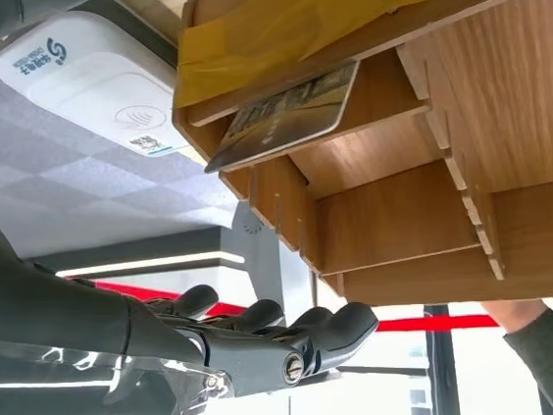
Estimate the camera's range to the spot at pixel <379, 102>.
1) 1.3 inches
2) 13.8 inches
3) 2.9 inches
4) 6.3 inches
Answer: 4) 6.3 inches
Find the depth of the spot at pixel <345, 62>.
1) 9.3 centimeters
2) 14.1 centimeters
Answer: 2) 14.1 centimeters
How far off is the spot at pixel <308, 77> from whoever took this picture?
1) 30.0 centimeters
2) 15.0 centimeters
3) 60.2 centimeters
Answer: 2) 15.0 centimeters
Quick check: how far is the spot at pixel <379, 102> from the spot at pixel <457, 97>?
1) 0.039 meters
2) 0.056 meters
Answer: 2) 0.056 meters
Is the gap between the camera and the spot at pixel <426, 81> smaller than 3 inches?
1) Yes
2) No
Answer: 2) No
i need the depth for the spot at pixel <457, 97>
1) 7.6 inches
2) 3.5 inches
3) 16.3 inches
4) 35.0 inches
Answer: 1) 7.6 inches
